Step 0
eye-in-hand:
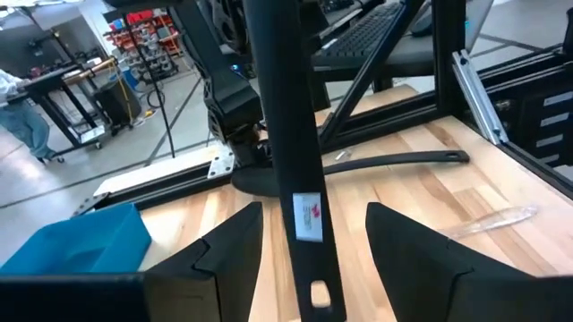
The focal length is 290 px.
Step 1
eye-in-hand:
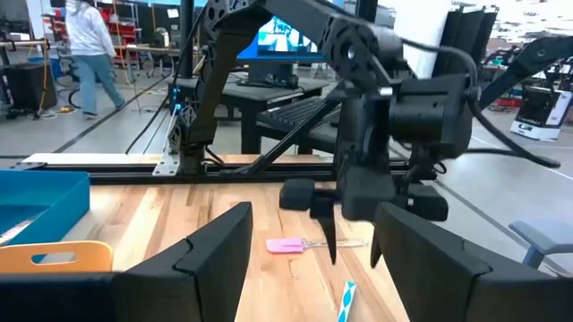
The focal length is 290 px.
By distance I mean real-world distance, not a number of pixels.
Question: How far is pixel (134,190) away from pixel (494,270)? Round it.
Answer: Straight line: 26 inches.

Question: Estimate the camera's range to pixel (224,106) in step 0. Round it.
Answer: Somewhere near 17 inches.

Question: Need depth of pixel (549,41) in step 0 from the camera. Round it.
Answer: About 92 inches from the camera.

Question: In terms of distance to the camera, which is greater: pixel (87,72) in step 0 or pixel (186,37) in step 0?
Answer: Pixel (87,72) in step 0 is deeper.

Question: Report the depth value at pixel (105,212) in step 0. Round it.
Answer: Pixel (105,212) in step 0 sits about 18 inches away.

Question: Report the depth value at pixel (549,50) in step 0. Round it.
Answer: Estimated at 21 inches.

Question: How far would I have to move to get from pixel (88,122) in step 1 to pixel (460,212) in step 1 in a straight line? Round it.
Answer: Somewhere around 159 inches.

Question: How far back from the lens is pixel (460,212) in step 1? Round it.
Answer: Close to 87 inches.

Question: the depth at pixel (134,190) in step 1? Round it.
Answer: I'd estimate 24 inches.

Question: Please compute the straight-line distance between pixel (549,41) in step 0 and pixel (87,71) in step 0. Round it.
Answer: I'd say 189 inches.

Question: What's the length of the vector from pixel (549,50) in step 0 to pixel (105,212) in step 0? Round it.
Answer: I get 32 inches.

